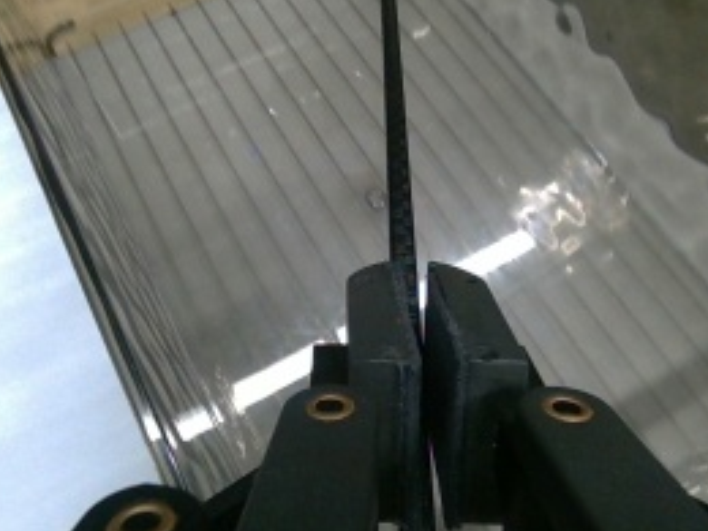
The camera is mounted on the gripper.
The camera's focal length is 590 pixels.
Q1. What's the range from the camera to pixel (676, 58), in millimeters? Leave out the unit.
A1. 159

Q2. Pixel (477, 167) and pixel (605, 240): distance, in millimeters? Leave out the unit.
A2. 48

Q3. Please verify whether the lens is less than 210 millimeters from pixel (276, 407).
A3. Yes

Q4. What distance separates pixel (477, 167) from the camera, in millimeters? Leave out the unit.
A4. 200

Q5. Is pixel (132, 164) less than 490 millimeters away from where the picture was taken?
A5. Yes

Q6. Depth reading at pixel (551, 284), in millimeters? Leave out the unit.
A6. 182

Q7. Pixel (311, 270) is less than 300 millimeters from camera, true?
A7. Yes

Q8. How far off is pixel (605, 240) from whoever took this picture, in millimeters? Leave out the unit.
A8. 187

